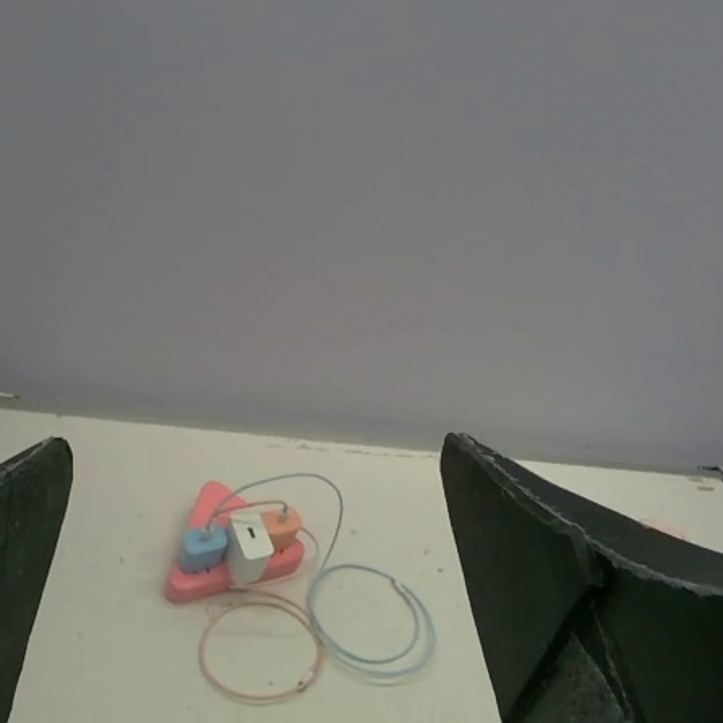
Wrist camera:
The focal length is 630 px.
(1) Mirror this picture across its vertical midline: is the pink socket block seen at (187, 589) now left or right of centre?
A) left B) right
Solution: B)
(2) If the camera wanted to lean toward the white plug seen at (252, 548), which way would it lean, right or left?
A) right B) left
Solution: B)
